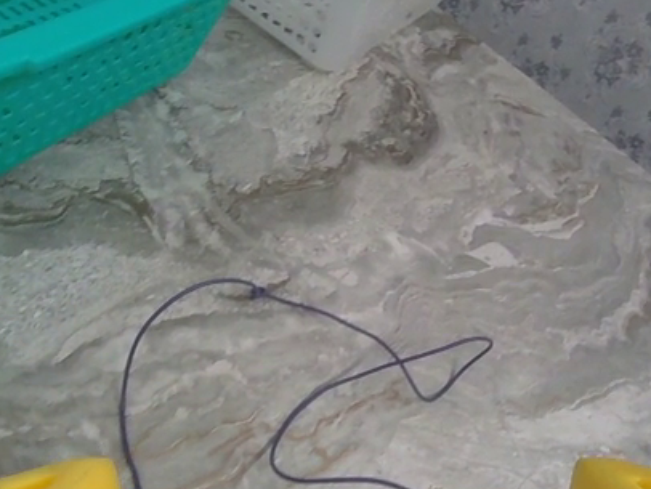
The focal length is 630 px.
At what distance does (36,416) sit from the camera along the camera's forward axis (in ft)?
0.793

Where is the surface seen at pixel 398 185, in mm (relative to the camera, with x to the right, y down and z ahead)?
(47, -38, 405)

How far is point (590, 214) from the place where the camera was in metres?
0.464

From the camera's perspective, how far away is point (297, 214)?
359mm

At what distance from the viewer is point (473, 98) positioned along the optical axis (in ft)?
1.660

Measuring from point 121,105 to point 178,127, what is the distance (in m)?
0.034

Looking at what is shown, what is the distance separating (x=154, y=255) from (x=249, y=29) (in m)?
0.219

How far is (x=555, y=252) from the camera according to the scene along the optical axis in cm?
42.0

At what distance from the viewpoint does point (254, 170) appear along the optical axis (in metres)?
0.368

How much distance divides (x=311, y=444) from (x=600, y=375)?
189 millimetres

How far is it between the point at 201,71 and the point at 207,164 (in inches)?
3.27

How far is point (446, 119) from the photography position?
0.474 metres

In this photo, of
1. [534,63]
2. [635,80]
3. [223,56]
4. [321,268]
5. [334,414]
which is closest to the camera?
[334,414]

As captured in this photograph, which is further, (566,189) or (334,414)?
(566,189)

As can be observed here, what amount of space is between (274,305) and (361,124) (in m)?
0.171

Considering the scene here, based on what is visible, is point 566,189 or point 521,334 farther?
point 566,189

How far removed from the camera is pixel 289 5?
417 mm

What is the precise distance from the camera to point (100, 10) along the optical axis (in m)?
0.239

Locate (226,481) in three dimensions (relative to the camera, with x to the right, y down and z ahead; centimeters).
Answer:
(-4.0, 9.6, 25.1)

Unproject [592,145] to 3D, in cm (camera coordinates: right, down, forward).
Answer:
(22.6, -8.4, 53.0)

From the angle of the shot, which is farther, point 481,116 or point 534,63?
point 534,63

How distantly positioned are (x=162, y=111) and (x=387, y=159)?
0.478ft

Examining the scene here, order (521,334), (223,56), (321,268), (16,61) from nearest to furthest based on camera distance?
(16,61) → (321,268) → (521,334) → (223,56)
